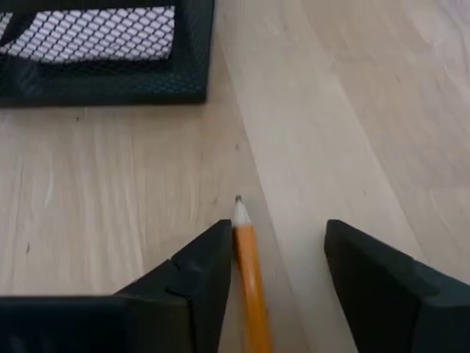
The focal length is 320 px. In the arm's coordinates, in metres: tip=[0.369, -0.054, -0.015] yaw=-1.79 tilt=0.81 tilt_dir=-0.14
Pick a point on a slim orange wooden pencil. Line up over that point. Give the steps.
Slim orange wooden pencil: pixel (249, 265)
Spot straight below the gripper: (279, 231)
Gap right in the image: about -0.009 m
Gap up in the image: about -0.013 m
Image right, in the arm's axes = (cos(yaw), sin(yaw)) = (cos(-1.79), sin(-1.79)) = (-0.217, -0.976)
Image up, in the arm's axes = (-sin(yaw), cos(yaw)) = (0.976, -0.217)
Move = gap right * image right + gap up * image up = -0.009 * (-0.217, -0.976) + (-0.013) * (0.976, -0.217) = (-0.011, 0.012) m
Goal = tip + move = (0.369, -0.054) + (-0.011, 0.012) = (0.358, -0.042) m
Length of the move = sqrt((-0.011)^2 + 0.012^2) = 0.016 m
Lined up before moving (within 0.02 m)? 0.016 < 0.02, so yes
